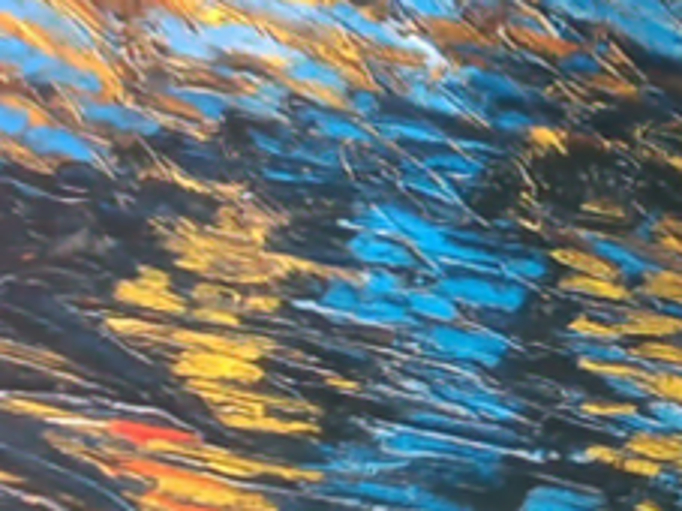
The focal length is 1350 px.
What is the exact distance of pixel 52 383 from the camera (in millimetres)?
405

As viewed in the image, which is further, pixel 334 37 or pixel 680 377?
pixel 334 37

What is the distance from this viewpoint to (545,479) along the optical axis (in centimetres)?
37.7

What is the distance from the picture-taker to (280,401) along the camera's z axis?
394 mm

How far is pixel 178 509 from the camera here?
15.43 inches

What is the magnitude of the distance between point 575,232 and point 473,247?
1.19 inches

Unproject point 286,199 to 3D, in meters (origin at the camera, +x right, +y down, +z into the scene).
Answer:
(-0.015, -0.016, 0.408)

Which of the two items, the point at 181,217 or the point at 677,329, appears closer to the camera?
the point at 677,329

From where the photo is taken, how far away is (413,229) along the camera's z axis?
1.311 ft

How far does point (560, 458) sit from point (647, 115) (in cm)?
10.5

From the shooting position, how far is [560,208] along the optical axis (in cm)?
39.4

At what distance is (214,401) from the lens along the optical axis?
1.303 feet

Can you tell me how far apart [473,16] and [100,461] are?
0.553 ft

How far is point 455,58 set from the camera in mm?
409

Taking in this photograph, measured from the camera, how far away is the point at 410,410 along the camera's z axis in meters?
0.387

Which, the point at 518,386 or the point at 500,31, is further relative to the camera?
the point at 500,31

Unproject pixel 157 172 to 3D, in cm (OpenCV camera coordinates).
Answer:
(-5.3, -2.4, 41.5)

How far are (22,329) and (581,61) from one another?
0.589ft

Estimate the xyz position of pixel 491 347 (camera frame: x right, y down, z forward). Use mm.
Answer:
(43, 26, 388)

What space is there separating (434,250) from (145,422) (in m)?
0.095

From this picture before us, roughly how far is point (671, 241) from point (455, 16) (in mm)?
94
